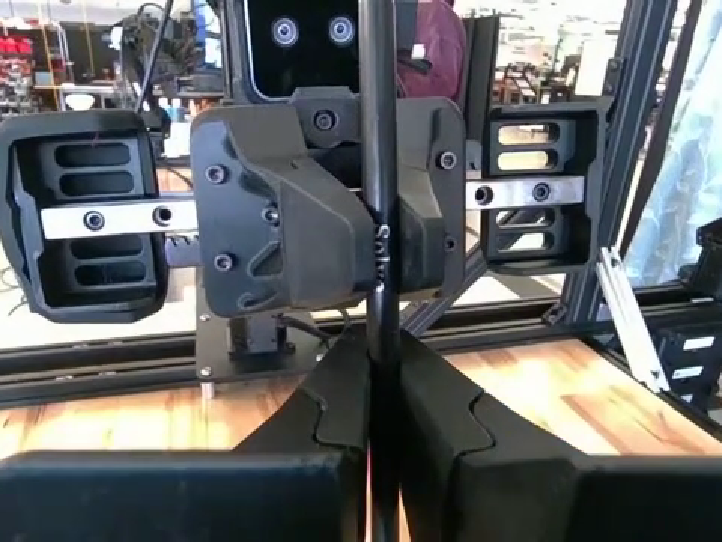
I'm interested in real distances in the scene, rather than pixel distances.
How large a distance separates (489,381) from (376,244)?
1.409ft

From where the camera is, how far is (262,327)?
45.8 cm

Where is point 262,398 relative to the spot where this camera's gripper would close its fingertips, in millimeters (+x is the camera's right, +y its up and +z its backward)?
(-94, -96, -328)

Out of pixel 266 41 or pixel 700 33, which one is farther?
pixel 700 33

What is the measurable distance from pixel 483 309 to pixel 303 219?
519mm

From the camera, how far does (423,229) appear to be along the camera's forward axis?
0.272ft

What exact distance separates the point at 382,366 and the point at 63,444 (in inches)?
15.14

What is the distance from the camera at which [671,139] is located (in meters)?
2.12

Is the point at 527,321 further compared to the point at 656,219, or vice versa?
the point at 656,219

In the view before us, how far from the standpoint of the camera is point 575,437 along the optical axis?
1.356 feet

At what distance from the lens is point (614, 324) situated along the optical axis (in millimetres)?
564

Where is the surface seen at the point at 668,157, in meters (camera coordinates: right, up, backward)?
(1.307, 0.484, -2.136)

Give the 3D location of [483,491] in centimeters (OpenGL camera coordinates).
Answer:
(1.3, -2.4, -5.3)

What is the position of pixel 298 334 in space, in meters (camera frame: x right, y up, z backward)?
(-0.064, -0.065, -0.493)

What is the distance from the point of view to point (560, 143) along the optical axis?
17.1 centimetres

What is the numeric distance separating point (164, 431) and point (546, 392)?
1.140ft

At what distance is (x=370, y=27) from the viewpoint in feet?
0.26

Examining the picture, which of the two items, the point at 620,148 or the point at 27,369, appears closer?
the point at 27,369

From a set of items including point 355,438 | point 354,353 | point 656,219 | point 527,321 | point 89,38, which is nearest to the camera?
point 355,438

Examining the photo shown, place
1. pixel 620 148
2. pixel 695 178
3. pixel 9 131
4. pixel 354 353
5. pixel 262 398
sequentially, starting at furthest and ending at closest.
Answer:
1. pixel 695 178
2. pixel 620 148
3. pixel 262 398
4. pixel 9 131
5. pixel 354 353

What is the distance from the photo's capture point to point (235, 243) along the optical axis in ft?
0.44

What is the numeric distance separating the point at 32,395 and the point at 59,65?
182.56 inches

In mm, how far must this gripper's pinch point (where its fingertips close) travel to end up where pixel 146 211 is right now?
83

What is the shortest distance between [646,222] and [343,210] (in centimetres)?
250.3

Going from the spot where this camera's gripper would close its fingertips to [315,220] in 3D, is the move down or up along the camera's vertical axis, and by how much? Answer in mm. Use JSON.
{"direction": "up", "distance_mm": 29}

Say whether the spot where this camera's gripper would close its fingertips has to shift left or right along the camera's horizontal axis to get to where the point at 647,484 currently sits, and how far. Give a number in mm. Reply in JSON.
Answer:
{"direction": "right", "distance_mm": 17}

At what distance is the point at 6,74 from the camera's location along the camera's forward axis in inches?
154.26
